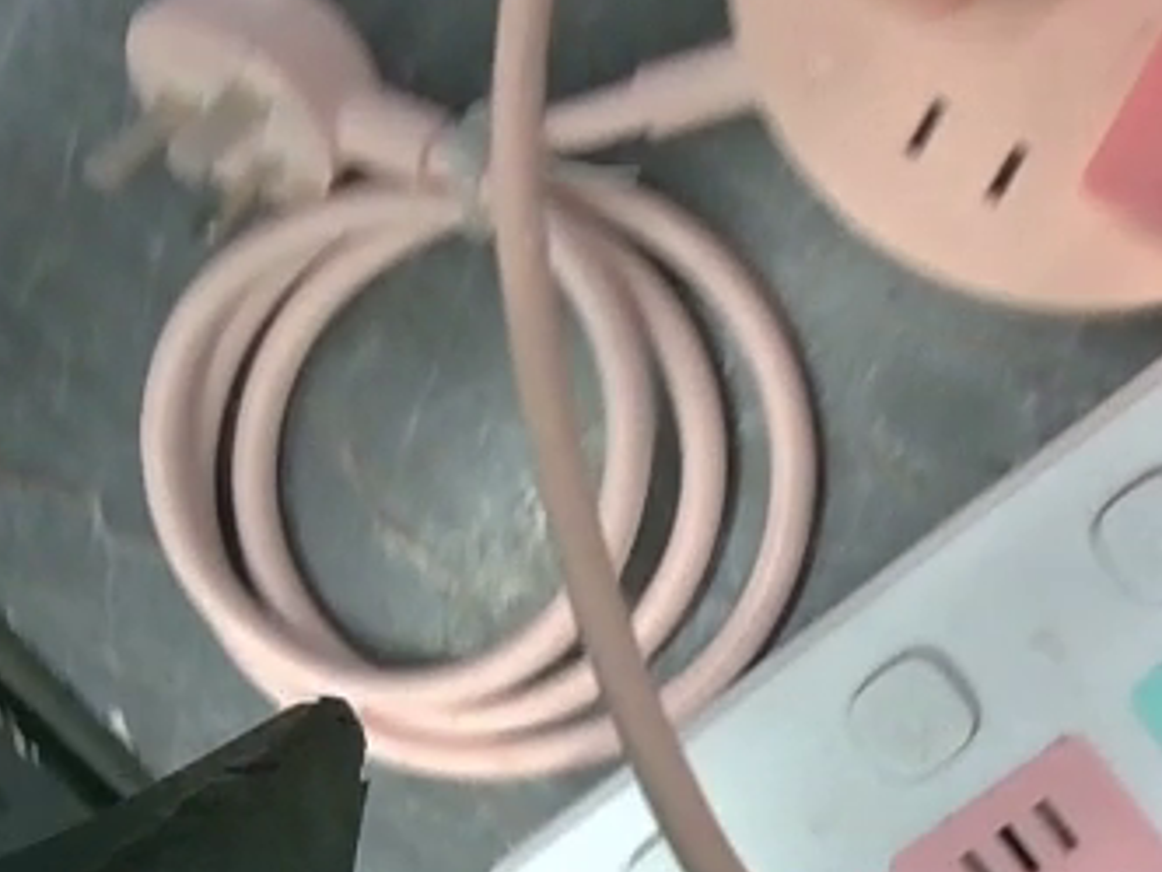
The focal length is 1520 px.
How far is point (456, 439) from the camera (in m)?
0.253
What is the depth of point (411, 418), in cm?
25.4
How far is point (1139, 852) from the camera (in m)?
0.208
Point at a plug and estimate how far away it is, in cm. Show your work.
Location: (250, 64)
Endpoints: (127, 54), (374, 131)
Apparent size = sqrt((374 - 127)**2 + (131 - 54)**2) = 259 px
Real size ~ 3.9 cm
Distance = focal length * real size / apparent size = 1520 * 3.9 / 259 = 22.9 cm
